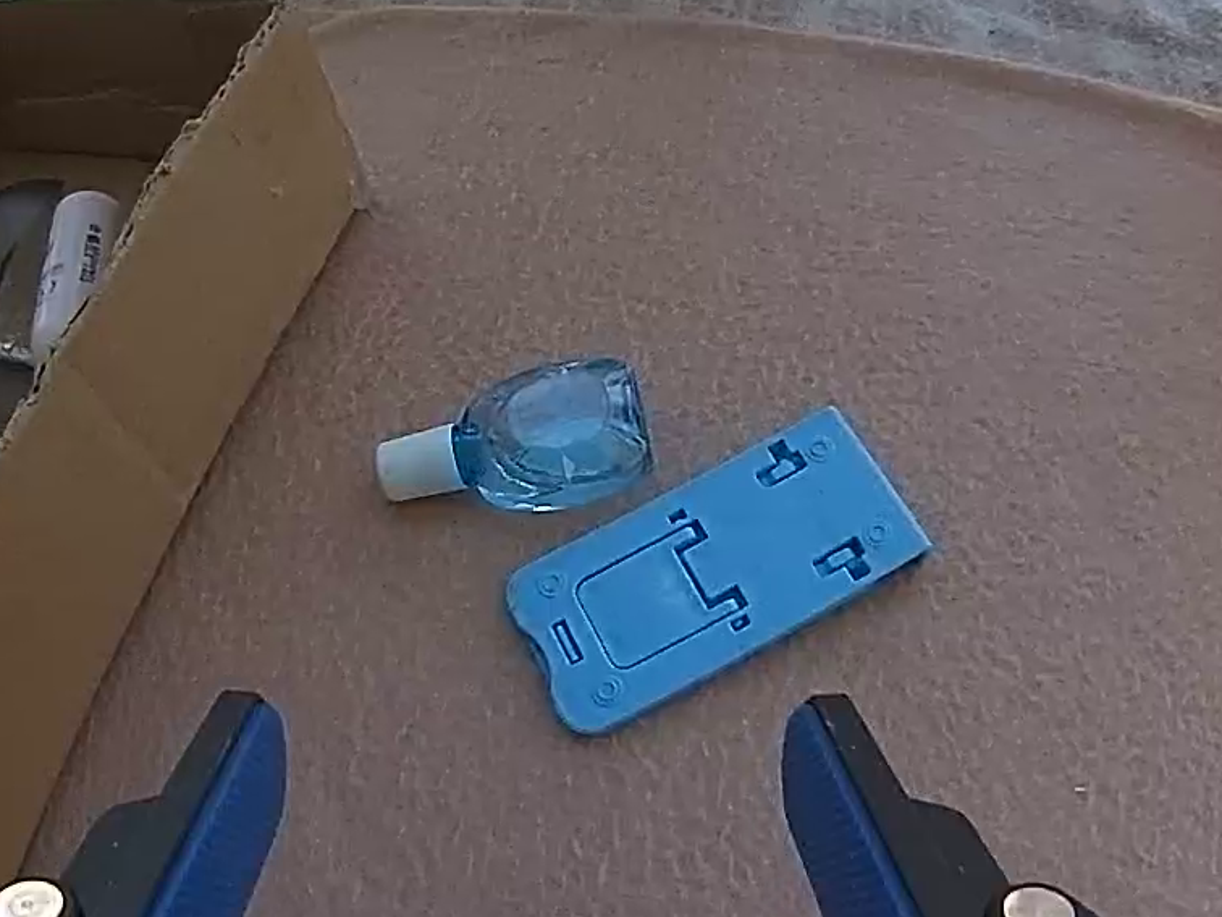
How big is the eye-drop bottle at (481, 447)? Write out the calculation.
Real span ~ 5.6 cm
Opposite edges: (373, 463), (647, 424)
Span in the image = sqrt((647 - 373)**2 + (463 - 424)**2) = 277 px
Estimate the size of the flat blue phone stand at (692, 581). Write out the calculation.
Real span ~ 7.6 cm
Opposite edges: (540, 664), (886, 477)
Span in the image = sqrt((886 - 540)**2 + (664 - 477)**2) = 393 px
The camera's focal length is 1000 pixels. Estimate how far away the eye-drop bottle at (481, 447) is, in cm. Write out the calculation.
Depth = focal length * real span / span in the image = 1000 * 5.6 / 277 = 20.2 cm
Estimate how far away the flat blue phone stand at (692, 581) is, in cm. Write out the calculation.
Depth = focal length * real span / span in the image = 1000 * 7.6 / 393 = 19.3 cm
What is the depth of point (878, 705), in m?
0.173
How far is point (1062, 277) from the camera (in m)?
0.212
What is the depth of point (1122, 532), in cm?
17.9
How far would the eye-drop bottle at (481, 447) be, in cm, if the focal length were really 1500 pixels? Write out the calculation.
Depth = focal length * real span / span in the image = 1500 * 5.6 / 277 = 30.3 cm
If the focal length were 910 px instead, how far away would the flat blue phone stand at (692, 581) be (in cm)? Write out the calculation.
Depth = focal length * real span / span in the image = 910 * 7.6 / 393 = 17.6 cm
